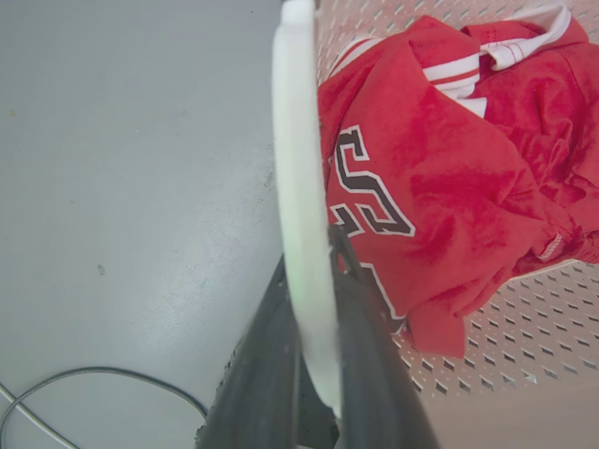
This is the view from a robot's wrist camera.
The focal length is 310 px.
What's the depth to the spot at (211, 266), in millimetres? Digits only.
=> 405
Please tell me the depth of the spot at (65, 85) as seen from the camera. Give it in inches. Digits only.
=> 15.7
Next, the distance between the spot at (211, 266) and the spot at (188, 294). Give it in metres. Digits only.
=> 0.050
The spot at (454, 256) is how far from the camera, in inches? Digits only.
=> 7.0
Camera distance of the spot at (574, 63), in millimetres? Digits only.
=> 207
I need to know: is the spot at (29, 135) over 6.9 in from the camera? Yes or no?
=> yes
